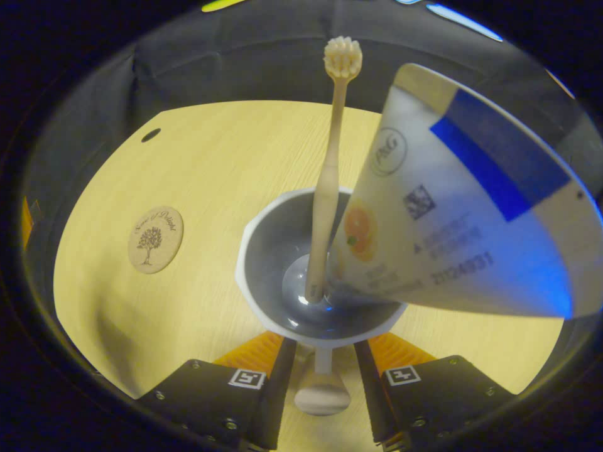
<question>What's the distance to the white cup at (259, 251) from the camera position? [centimetres]</question>
<answer>10.1</answer>
<question>what depth is the round cork coaster at (154, 240) at
[centimetres]</question>
<answer>19.1</answer>
<question>What is the depth value of the wooden desktop at (215, 157)? [centimetres]</question>
<answer>25.9</answer>
<question>I'd like the distance from the camera to the surface at (269, 110). [centimetres]</question>
<answer>32.4</answer>
<question>Of the surface at (195, 154) and the surface at (190, 309), which is a longer way from the camera?</question>
<answer>surface at (195, 154)</answer>
<question>am i right that the surface at (300, 197) is further from camera than the surface at (322, 84)</question>
<answer>nope</answer>
